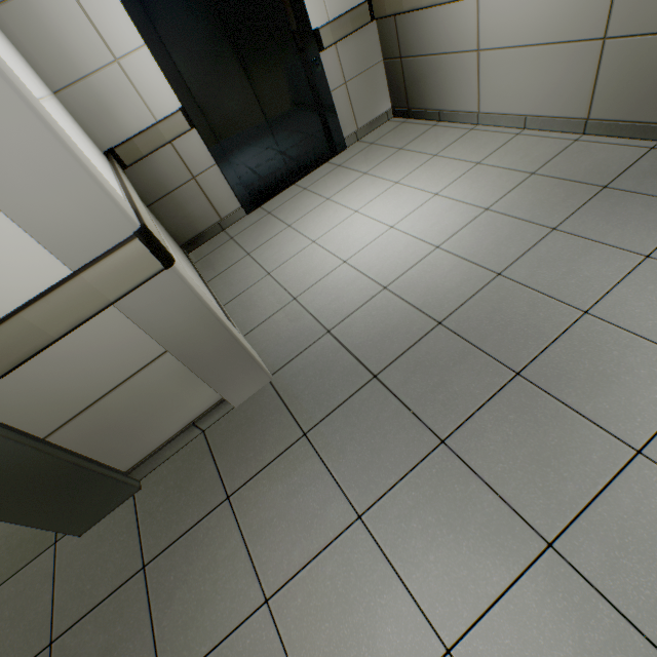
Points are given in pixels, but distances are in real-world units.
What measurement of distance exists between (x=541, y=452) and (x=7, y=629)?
2712mm

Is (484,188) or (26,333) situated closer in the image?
(26,333)

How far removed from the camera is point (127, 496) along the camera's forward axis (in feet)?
6.21

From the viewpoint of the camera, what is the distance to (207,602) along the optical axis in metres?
1.43

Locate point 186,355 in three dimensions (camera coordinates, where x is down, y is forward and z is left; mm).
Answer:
(140, 1688, 731)

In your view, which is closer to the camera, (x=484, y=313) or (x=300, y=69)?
(x=484, y=313)

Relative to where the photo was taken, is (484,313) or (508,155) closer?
(484,313)

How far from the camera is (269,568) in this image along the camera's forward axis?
143 centimetres

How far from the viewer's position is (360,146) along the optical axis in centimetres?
396

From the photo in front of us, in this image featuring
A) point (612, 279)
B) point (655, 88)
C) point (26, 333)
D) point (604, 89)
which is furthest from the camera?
point (604, 89)

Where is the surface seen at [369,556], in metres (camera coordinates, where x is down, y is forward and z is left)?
(0.93, 1.33, -0.16)

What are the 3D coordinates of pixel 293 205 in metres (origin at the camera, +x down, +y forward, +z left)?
(-1.33, 3.57, 0.38)

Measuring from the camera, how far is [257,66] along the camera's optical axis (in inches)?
128

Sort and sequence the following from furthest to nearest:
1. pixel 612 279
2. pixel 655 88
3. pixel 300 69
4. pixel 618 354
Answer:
pixel 300 69 → pixel 655 88 → pixel 612 279 → pixel 618 354

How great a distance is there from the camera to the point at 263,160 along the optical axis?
3.73 metres

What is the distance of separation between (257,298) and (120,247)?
147 cm

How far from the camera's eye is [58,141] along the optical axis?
41.3 inches

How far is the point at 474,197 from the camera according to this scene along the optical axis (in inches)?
102

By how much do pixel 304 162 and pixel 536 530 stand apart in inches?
160

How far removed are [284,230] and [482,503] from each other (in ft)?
9.18

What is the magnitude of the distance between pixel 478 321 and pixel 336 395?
909 mm

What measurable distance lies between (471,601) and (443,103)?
13.5 feet

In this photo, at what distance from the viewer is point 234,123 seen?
3.40 metres
